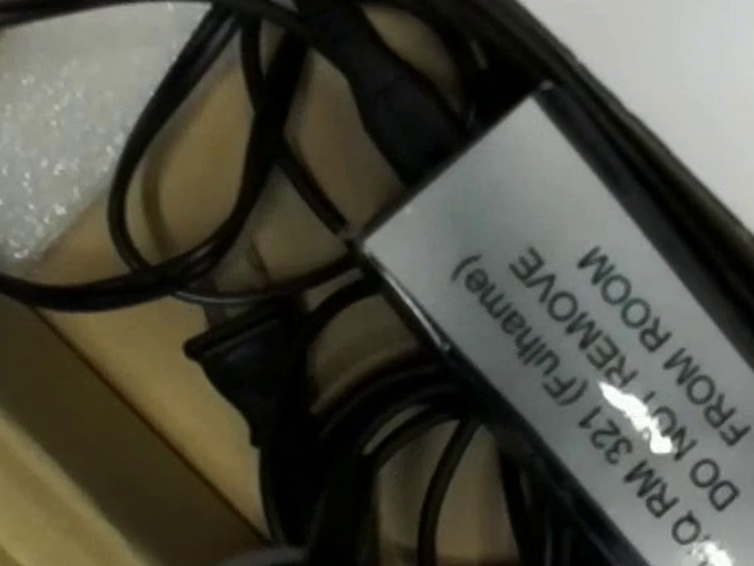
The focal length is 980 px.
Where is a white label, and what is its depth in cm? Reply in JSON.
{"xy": [517, 254], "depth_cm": 17.5}
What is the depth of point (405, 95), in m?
0.19
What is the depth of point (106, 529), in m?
0.17
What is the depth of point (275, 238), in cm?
22.0
